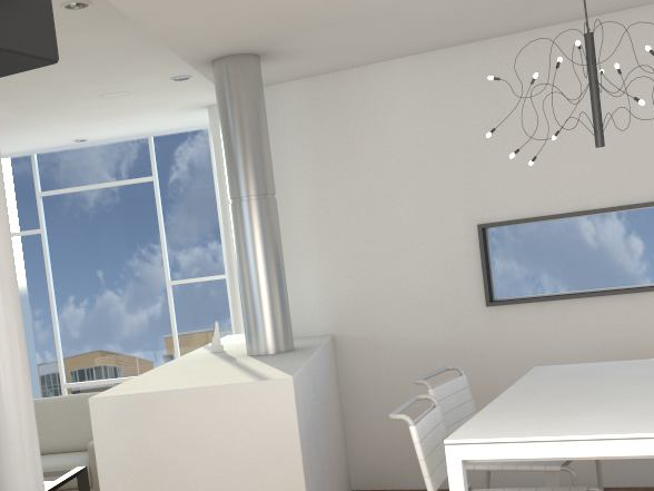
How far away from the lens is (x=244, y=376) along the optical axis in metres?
3.61

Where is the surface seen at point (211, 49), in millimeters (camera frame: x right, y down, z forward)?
(-501, -844, 4316)

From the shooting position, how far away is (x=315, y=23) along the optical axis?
13.5 feet

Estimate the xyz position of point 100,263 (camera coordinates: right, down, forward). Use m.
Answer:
(-1.87, 0.14, 8.03)

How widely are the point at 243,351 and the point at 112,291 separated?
3481mm

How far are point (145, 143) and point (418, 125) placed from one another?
353 cm

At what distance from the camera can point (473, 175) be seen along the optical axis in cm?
497

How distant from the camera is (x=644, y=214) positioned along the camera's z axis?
4.78m

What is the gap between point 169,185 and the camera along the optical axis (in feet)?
26.2

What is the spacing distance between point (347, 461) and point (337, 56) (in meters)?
2.08

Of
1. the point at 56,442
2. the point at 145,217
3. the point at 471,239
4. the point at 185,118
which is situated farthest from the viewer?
the point at 145,217

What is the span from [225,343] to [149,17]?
231 centimetres

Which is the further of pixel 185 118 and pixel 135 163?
pixel 135 163

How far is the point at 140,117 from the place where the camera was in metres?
6.99

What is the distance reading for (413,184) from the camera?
5078 millimetres

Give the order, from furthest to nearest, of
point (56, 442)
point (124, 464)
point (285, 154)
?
point (56, 442), point (285, 154), point (124, 464)

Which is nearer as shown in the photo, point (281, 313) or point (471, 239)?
point (281, 313)

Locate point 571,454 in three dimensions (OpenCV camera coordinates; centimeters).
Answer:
(60, 52, 247)

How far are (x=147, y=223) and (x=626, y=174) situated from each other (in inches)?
171

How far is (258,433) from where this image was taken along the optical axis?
3417 mm

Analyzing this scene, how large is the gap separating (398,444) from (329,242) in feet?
3.68

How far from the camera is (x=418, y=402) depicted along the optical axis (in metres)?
5.09

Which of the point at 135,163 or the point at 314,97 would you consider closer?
the point at 314,97
